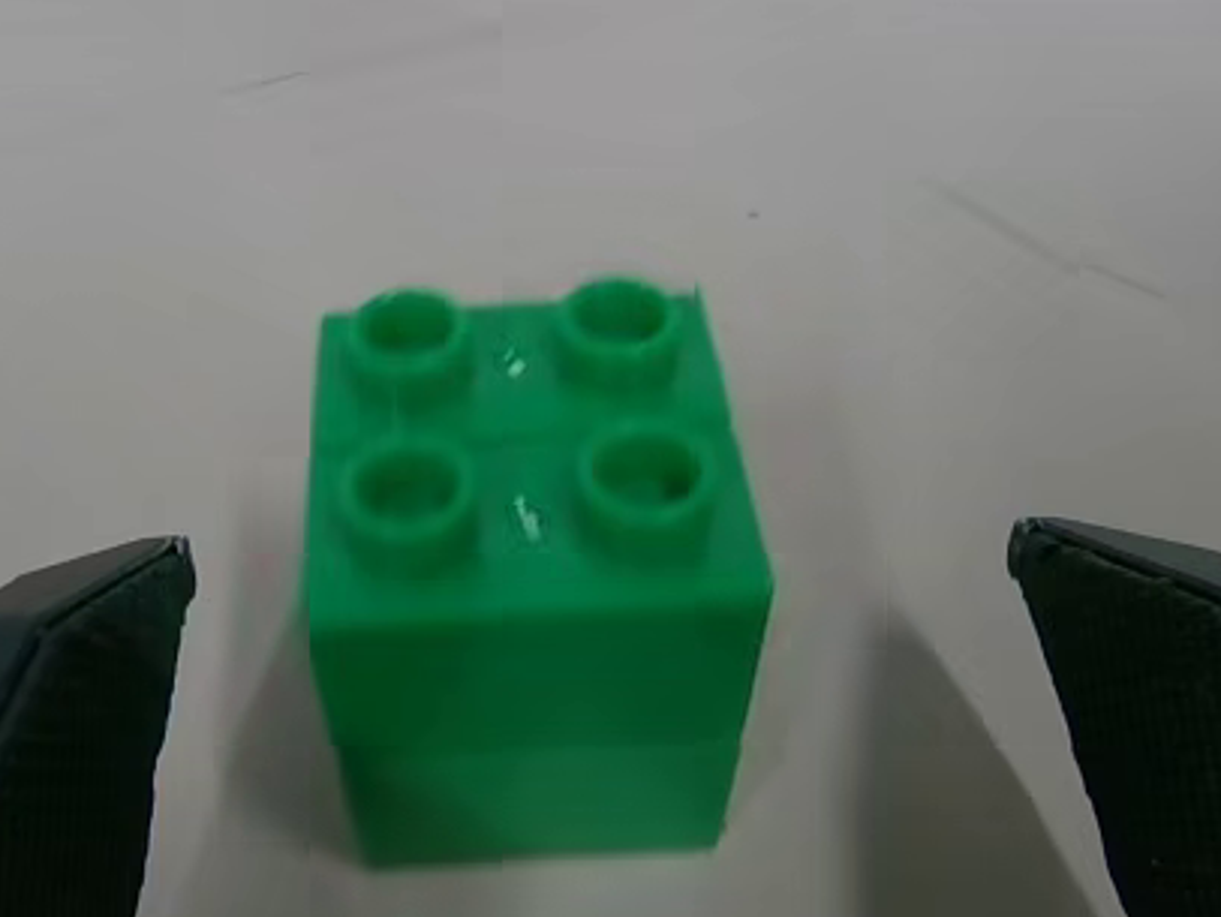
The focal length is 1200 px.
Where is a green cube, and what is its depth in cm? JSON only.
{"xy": [539, 578], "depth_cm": 9.0}
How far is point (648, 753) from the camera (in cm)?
10.1
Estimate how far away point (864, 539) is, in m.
0.14
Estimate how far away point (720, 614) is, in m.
0.09
